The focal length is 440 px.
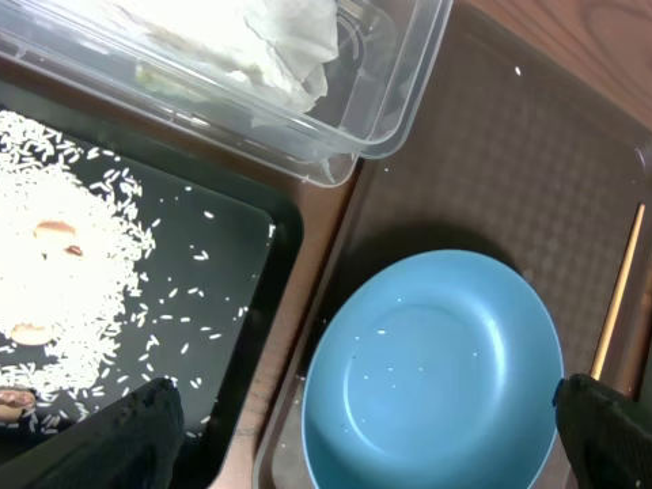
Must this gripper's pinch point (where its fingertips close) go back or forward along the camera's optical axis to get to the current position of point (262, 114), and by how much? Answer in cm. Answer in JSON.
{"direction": "forward", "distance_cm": 13.0}

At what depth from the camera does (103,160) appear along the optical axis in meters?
0.271

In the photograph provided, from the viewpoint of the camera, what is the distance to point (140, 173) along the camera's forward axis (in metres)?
0.277

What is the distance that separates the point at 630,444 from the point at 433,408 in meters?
0.282

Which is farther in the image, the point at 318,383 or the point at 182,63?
the point at 318,383

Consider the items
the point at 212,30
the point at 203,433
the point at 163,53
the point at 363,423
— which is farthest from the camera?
the point at 363,423

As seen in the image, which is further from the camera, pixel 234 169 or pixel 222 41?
pixel 234 169

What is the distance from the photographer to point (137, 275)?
0.907ft

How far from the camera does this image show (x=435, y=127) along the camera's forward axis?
340 millimetres

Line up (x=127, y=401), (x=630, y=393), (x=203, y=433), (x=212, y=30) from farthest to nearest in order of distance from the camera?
(x=630, y=393), (x=203, y=433), (x=212, y=30), (x=127, y=401)

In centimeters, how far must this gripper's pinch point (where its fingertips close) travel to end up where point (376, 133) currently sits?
15.4

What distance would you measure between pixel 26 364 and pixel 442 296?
0.868 feet

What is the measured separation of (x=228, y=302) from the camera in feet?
0.962

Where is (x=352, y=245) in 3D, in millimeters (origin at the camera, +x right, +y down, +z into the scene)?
(20, 1, 319)

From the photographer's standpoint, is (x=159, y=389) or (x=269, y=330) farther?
(x=269, y=330)

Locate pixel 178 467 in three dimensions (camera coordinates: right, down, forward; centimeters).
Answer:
(-8.7, 13.4, 27.1)

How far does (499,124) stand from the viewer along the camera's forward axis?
35.8 cm

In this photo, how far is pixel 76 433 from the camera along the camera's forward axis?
0.233 ft

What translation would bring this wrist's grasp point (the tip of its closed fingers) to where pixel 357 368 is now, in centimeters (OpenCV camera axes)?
(1.5, 5.4, 21.8)

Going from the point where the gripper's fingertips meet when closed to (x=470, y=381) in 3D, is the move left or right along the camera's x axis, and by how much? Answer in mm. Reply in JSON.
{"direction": "right", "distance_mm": 107}

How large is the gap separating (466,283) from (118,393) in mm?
240

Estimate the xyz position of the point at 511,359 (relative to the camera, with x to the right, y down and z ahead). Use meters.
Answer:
(0.147, 0.091, 0.336)

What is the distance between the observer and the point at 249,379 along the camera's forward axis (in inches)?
11.18

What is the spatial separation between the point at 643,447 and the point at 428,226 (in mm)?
280

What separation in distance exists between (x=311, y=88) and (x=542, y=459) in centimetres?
30.8

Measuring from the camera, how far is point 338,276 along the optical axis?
0.316m

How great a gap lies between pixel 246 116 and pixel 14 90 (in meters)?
0.123
